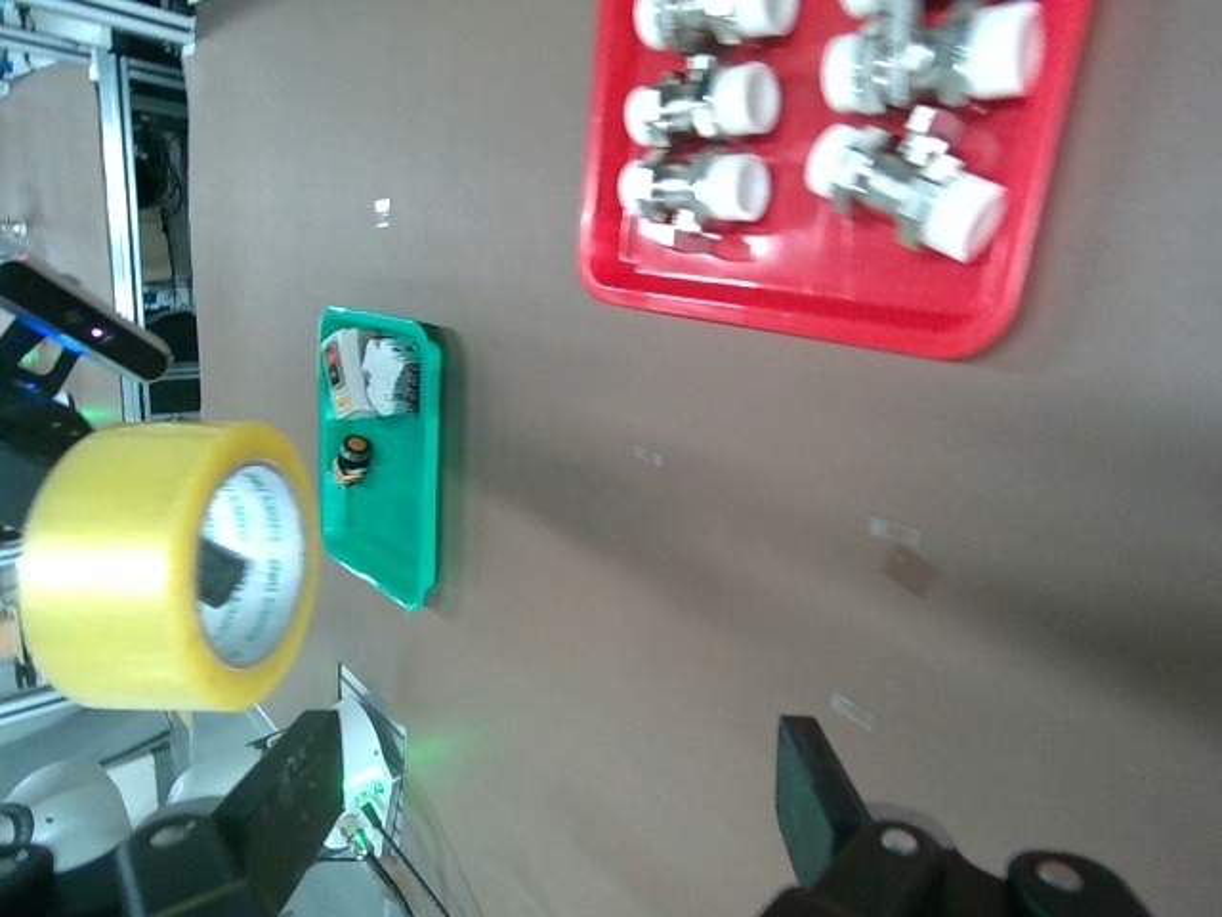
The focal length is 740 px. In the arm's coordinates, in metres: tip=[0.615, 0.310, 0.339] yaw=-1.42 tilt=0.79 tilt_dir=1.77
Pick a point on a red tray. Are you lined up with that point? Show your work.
Red tray: pixel (808, 272)
Spot straight below the gripper: (1033, 499)
Offset right in the picture ≈ -0.141 m
Offset up in the picture ≈ 0.133 m
Picture right, in the arm's axes = (cos(yaw), sin(yaw)) = (cos(-1.42), sin(-1.42)) = (0.150, -0.989)
Picture up, in the arm's axes = (-sin(yaw), cos(yaw)) = (0.989, 0.150)
Move = offset right × picture right + offset up × picture up = -0.141 × (0.150, -0.989) + 0.133 × (0.989, 0.150) = (0.110, 0.159) m
Goal = tip + move = (0.615, 0.310) + (0.110, 0.159) = (0.725, 0.469) m
Length of the move = √(0.110² + 0.159²) = 0.193 m
Lined up (within 0.02 m)? 0.193 ≥ 0.02, so no
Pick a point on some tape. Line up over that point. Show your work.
Tape: pixel (121, 629)
Spot straight below the gripper: (1033, 499)
Offset right in the picture ≈ -0.162 m
Offset up in the picture ≈ -0.005 m
Picture right, in the arm's axes = (cos(yaw), sin(yaw)) = (cos(-1.42), sin(-1.42)) = (0.150, -0.989)
Picture up, in the arm's axes = (-sin(yaw), cos(yaw)) = (0.989, 0.150)
Move = offset right × picture right + offset up × picture up = -0.162 × (0.150, -0.989) + (-0.005) × (0.989, 0.150) = (-0.029, 0.159) m
Goal = tip + move = (0.615, 0.310) + (-0.029, 0.159) = (0.586, 0.469) m
Length of the move = √((-0.029)² + 0.159²) = 0.162 m
Lined up already (within 0.02 m)? 0.162 ≥ 0.02, so no
